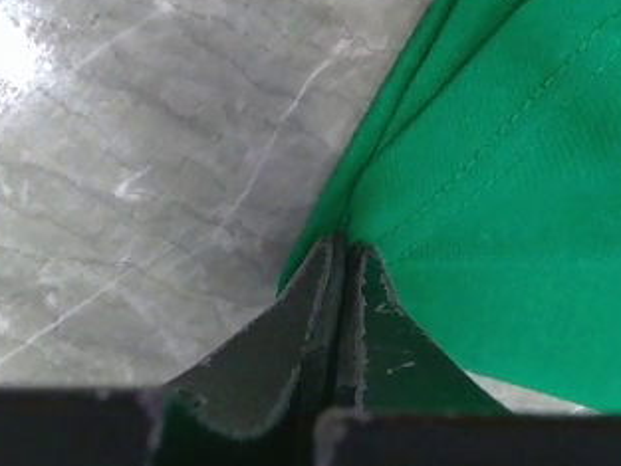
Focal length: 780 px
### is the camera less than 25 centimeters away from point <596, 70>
Yes.

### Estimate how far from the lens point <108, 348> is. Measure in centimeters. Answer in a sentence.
Seen from the camera, point <108, 348> lies at a depth of 15 centimeters.

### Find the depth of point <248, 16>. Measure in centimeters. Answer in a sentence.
The estimated depth of point <248, 16> from the camera is 13 centimeters.

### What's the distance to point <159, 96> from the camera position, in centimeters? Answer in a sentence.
From the lens, point <159, 96> is about 14 centimeters away.

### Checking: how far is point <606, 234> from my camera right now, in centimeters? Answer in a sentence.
The estimated depth of point <606, 234> from the camera is 16 centimeters.

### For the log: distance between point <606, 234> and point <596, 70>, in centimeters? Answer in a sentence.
In the real scene, point <606, 234> and point <596, 70> are separated by 4 centimeters, point to point.

